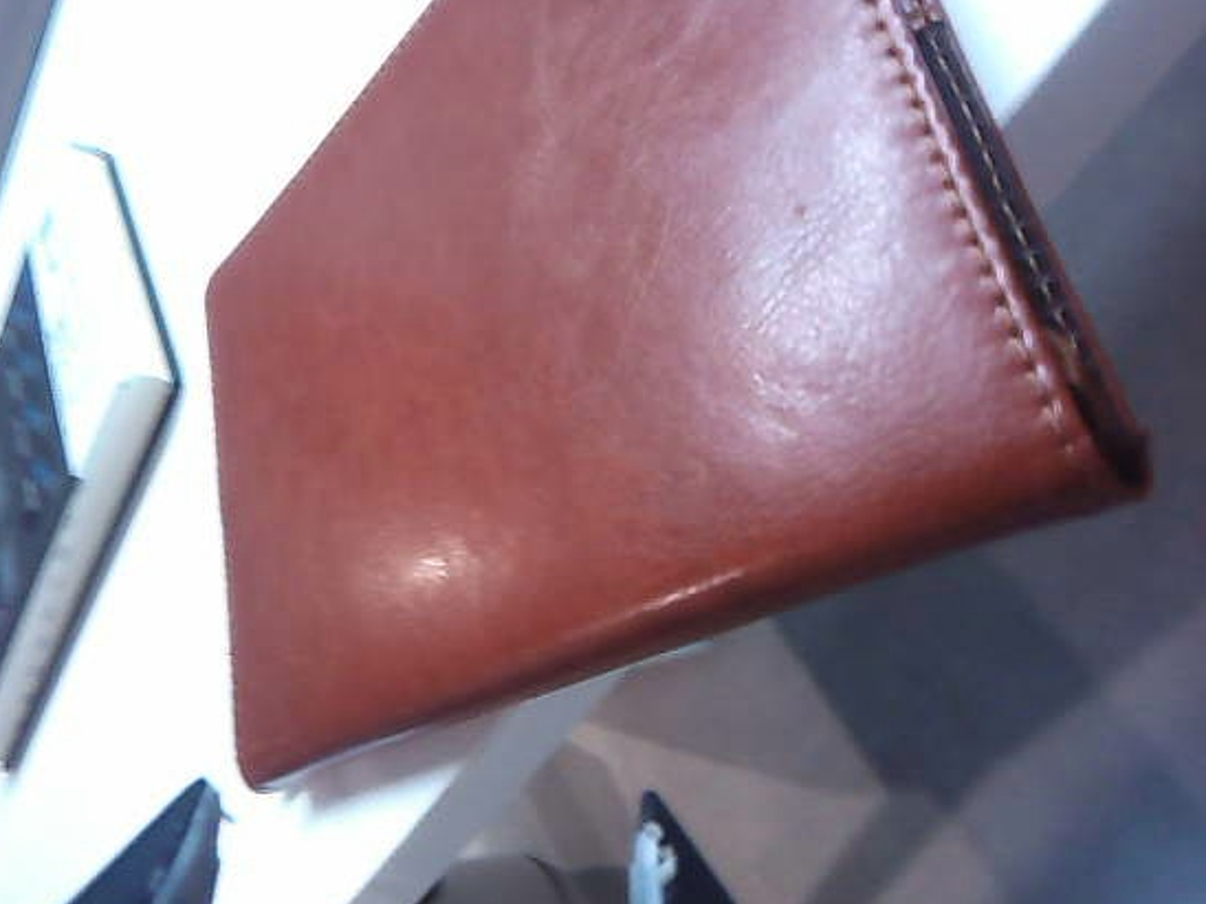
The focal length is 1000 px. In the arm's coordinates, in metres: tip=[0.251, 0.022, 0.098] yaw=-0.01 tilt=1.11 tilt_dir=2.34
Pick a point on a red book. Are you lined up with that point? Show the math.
Red book: pixel (678, 293)
Going straight down, the gripper lands at: (816, 733)
Error right in the picture ≈ -0.023 m
Error up in the picture ≈ 0.062 m
Picture right, in the arm's axes = (cos(yaw), sin(yaw)) = (cos(-0.01), sin(-0.01)) = (1.000, -0.010)
Picture up, in the arm's axes = (-sin(yaw), cos(yaw)) = (0.010, 1.000)
Move = error right · picture right + error up · picture up = -0.023 · (1.000, -0.010) + 0.062 · (0.010, 1.000) = (-0.022, 0.062) m
Goal = tip + move = (0.251, 0.022) + (-0.022, 0.062) = (0.229, 0.084) m
Length of the move = √((-0.022)² + 0.062²) = 0.066 m
Lined up (within 0.02 m)? 0.066 ≥ 0.02, so no
